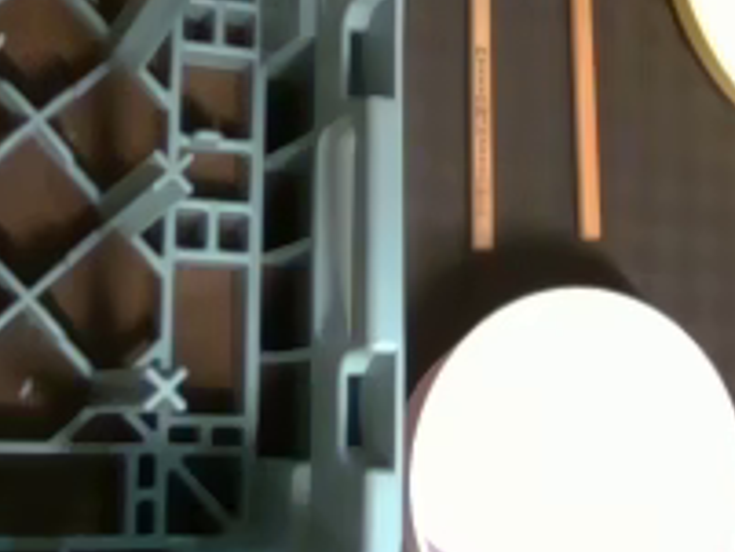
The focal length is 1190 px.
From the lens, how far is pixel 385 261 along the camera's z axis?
30.1 cm

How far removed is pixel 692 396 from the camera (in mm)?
397

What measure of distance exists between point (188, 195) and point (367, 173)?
0.08 metres

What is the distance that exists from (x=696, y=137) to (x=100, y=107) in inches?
9.04

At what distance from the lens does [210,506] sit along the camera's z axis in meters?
0.36

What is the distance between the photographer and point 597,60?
1.468 feet

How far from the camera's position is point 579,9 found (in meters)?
0.44

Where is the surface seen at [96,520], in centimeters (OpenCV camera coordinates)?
(-8.0, 7.2, 35.3)

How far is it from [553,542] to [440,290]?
95 mm

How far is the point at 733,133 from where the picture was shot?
0.47m

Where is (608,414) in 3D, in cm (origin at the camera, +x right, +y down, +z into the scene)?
(8.1, 4.7, 40.9)

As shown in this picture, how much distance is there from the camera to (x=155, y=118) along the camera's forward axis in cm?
37.2

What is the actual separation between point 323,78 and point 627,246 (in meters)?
0.16

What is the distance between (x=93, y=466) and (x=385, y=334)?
0.11m

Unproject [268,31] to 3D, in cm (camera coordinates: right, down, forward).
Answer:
(-3.2, -7.9, 38.0)

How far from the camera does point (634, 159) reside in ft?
1.47

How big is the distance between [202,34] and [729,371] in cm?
23.3

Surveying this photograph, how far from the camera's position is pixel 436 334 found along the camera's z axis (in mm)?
410
